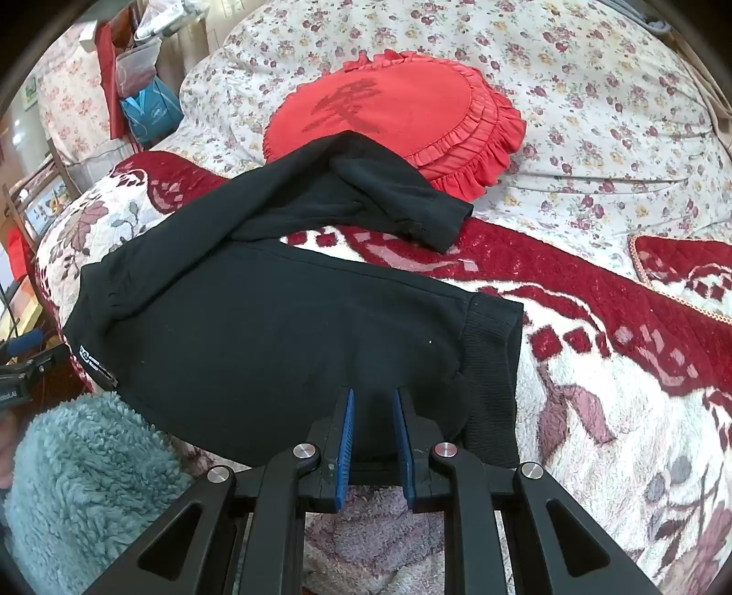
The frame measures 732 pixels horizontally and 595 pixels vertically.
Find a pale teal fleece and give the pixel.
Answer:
(92, 476)

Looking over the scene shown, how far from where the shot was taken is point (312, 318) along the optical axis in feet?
0.657

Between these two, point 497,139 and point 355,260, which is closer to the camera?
point 355,260

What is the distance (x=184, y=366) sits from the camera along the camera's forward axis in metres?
0.188

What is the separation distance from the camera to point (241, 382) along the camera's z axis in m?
0.178

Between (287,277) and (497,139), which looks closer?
(287,277)

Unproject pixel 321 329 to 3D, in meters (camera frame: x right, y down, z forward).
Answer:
(-0.032, 0.004, 0.194)

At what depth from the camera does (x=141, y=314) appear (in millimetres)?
225

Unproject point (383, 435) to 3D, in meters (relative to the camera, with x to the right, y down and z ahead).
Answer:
(0.008, 0.061, 0.147)

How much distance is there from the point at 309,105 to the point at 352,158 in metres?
0.173

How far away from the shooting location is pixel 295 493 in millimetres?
61

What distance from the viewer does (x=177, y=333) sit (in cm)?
20.6

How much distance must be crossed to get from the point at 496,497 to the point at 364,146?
0.338m

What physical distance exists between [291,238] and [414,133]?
20.4cm

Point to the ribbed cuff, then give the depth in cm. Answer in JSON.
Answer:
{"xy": [494, 366], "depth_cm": 15.8}

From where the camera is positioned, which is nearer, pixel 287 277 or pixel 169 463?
pixel 169 463

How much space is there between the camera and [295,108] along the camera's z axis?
0.347 m

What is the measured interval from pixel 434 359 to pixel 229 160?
62.7cm

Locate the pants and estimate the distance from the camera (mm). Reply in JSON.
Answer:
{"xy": [284, 330], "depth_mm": 197}

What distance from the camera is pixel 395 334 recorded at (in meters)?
0.182
